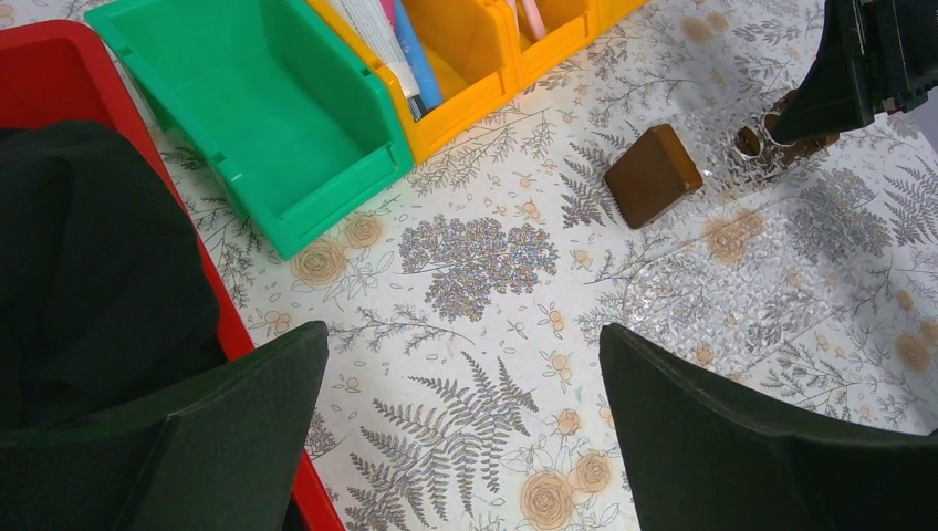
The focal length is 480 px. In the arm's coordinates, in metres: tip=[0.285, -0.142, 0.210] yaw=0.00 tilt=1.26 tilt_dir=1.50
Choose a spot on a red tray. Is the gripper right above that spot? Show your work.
Red tray: at (60, 82)
Where the gripper would land: (401, 402)
Offset right in the picture ≈ -0.231 m
Offset up in the picture ≈ 0.180 m
Picture right, in the arm's axes = (cos(yaw), sin(yaw)) = (cos(0.00), sin(0.00)) = (1.000, 0.000)
Picture up, in the arm's axes = (-sin(yaw), cos(yaw)) = (0.000, 1.000)
Move = offset right · picture right + offset up · picture up = -0.231 · (1.000, 0.000) + 0.180 · (0.000, 1.000) = (-0.231, 0.180) m
Target = tip + move = (0.285, -0.142) + (-0.231, 0.180) = (0.054, 0.038) m
Distance to move = √((-0.231)² + 0.180²) = 0.293 m
Lined up (within 0.02 m)? 0.293 ≥ 0.02, so no
